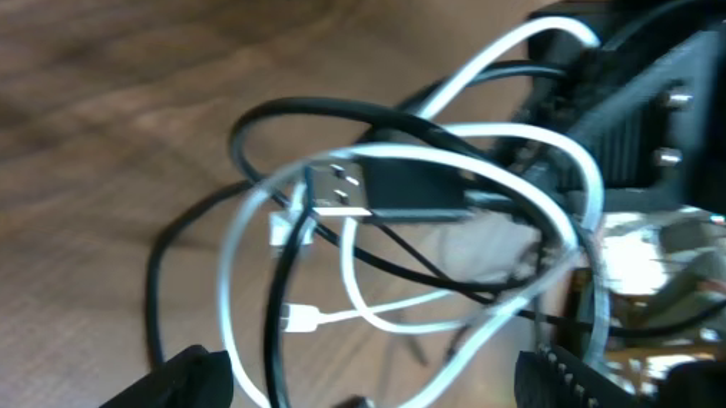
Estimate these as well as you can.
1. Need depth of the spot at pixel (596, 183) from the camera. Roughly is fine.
134 millimeters.
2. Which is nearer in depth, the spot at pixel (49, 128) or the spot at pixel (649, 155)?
The spot at pixel (649, 155).
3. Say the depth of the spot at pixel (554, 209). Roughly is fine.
133 millimeters.
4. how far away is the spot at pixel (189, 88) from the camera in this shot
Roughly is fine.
262 millimeters.
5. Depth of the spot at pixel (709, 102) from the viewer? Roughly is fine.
140 millimeters.
